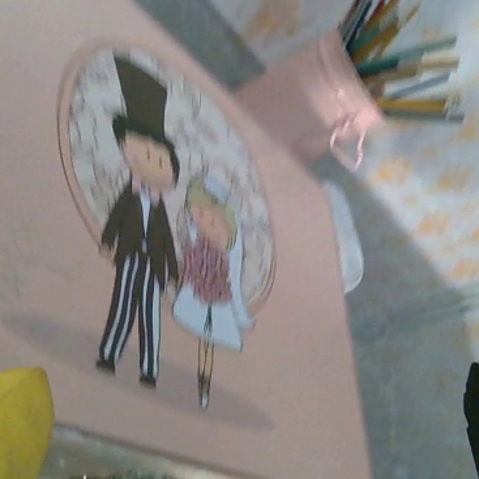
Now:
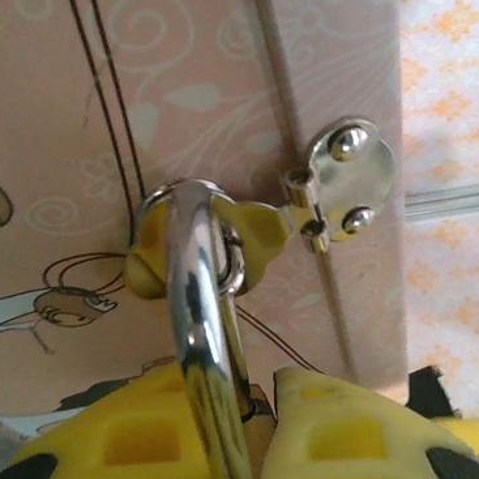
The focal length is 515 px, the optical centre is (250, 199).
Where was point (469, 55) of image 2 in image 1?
out of view
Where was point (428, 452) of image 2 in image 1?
on the gripper
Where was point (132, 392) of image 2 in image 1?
moved
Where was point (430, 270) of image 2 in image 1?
out of view
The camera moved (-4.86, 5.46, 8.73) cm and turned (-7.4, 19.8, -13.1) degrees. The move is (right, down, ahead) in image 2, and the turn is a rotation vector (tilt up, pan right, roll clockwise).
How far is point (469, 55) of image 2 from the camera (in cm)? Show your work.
Match in image 1: out of view, so can't triangulate
Depth ~ 66.1 cm
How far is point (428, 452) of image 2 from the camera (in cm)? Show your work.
Match in image 1: it moves with the camera, so can't triangulate
Depth ~ 6.2 cm
